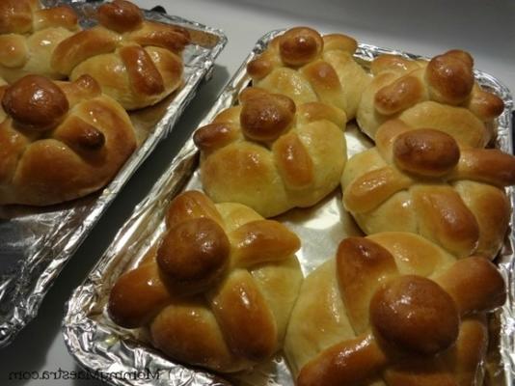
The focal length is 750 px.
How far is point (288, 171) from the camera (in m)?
0.474
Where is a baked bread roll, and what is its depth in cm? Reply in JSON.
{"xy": [212, 286], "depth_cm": 42.0}
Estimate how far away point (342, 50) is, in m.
0.558
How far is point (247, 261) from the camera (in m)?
0.427
